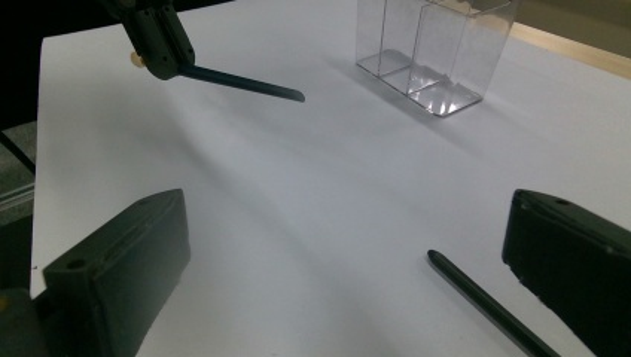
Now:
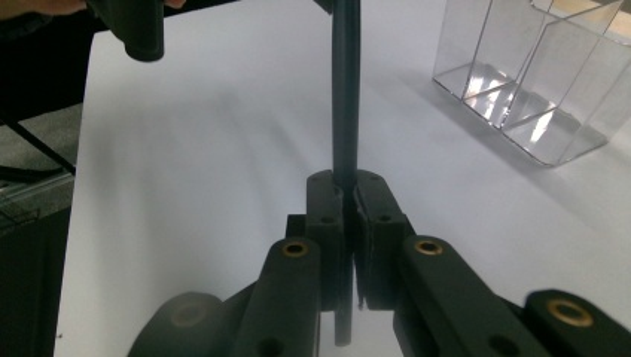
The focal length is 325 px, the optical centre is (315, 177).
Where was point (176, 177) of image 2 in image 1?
[136, 147]
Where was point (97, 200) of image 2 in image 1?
[59, 169]
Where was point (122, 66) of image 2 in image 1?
[74, 63]
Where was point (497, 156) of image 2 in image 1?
[405, 114]
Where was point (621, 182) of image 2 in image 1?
[491, 125]
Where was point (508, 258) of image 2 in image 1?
[411, 179]
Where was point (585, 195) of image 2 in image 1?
[467, 135]
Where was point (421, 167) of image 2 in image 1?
[347, 125]
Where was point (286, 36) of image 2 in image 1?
[231, 36]
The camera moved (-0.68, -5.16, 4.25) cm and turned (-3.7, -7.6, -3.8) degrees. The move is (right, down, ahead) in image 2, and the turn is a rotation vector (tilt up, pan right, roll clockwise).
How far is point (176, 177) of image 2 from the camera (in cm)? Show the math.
Match in image 1: (136, 147)
Lens distortion: small
With the camera's turn undone = (136, 147) rotated by (3.7, 7.6, 3.8) degrees = (190, 118)
Parallax in y = 118 - 177 = -59 px
Pixels from centre = 118 - 177 = -59 px
Depth = (focal length * move down - pixels from centre * move ahead) / parallax = (325 * (-5.16) - (-59) * 4.25) / (-59) = (-1677 - (-250.75)) / (-59) = -1426.25 / (-59) = 24.2 cm
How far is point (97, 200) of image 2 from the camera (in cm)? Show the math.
Match in image 1: (59, 169)
Lens distortion: small
With the camera's turn undone = (59, 169) rotated by (3.7, 7.6, 3.8) degrees = (123, 135)
Parallax in y = 135 - 200 = -65 px
Pixels from centre = 135 - 177 = -42 px
Depth = (focal length * move down - pixels from centre * move ahead) / parallax = (325 * (-5.16) - (-42) * 4.25) / (-65) = (-1677 - (-178.5)) / (-65) = -1498.5 / (-65) = 23.1 cm
